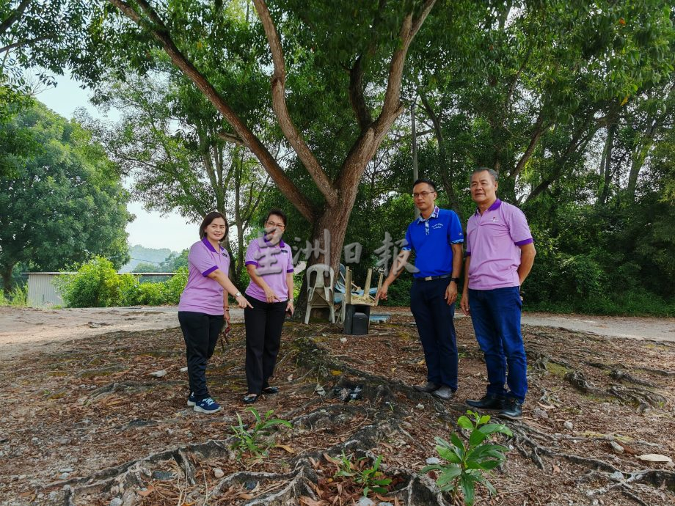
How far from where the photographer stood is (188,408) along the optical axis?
3.60m

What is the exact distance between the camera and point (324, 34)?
630cm

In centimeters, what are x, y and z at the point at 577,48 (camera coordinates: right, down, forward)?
(331, -282, 626)

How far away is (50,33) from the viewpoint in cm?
958

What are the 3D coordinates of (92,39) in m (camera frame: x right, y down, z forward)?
(-4.36, -3.81, 8.10)

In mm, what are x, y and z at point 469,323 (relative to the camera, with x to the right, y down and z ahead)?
(2621, 1409, 9055)

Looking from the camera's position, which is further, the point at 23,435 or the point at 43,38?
the point at 43,38

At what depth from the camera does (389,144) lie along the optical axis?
15.8 metres

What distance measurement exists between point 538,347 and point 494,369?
3284 millimetres

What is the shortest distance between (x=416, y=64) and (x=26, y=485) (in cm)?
803

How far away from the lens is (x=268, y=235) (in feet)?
12.3

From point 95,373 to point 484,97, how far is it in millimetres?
10842

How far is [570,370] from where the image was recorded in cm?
498

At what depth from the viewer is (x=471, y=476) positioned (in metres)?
2.14

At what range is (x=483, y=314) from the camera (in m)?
3.38

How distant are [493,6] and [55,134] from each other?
30.4 m

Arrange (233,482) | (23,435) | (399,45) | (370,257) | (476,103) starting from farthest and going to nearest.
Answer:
(370,257)
(476,103)
(399,45)
(23,435)
(233,482)

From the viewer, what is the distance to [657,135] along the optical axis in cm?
1353

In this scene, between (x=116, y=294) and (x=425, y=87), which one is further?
(x=116, y=294)

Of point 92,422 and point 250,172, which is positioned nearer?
point 92,422

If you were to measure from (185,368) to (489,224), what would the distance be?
3582 mm

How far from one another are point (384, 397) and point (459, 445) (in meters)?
1.42

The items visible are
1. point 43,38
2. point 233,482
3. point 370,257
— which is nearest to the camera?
point 233,482
